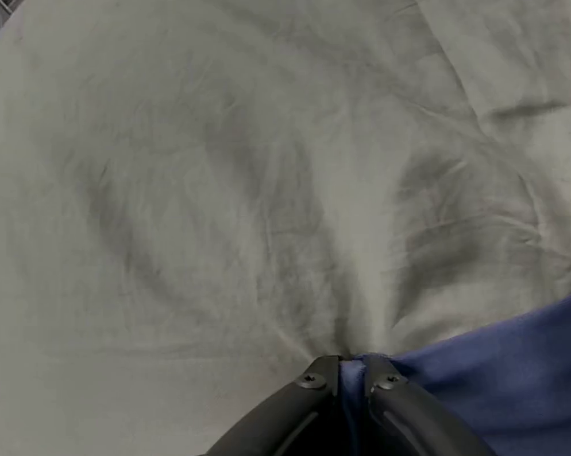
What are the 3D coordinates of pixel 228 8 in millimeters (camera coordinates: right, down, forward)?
(-39, -125, 161)

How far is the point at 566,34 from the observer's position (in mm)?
95

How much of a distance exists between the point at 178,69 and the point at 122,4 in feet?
0.51

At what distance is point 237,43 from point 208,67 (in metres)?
0.02

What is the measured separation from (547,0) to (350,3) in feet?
0.35

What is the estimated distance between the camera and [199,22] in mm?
164

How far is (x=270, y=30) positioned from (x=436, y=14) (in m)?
0.08

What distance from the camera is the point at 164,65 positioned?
0.16m

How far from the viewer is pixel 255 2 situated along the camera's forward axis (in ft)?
0.51

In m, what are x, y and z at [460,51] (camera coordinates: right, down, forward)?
(0.070, -0.074, 0.109)

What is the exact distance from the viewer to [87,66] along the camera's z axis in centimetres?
19.6

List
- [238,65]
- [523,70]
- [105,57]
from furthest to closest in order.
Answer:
[105,57] → [238,65] → [523,70]

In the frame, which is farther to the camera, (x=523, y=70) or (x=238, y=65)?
(x=238, y=65)

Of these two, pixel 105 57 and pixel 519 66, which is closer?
pixel 519 66

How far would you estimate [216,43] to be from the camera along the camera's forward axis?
0.495 feet

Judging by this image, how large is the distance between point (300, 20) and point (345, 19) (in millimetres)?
22

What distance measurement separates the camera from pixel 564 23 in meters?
0.10

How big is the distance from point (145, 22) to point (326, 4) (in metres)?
0.13

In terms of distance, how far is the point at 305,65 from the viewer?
0.428 ft

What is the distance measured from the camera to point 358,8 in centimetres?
13.1

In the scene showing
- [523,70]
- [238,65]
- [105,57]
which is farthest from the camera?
[105,57]

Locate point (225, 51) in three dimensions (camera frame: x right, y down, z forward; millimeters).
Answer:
(-33, -87, 147)
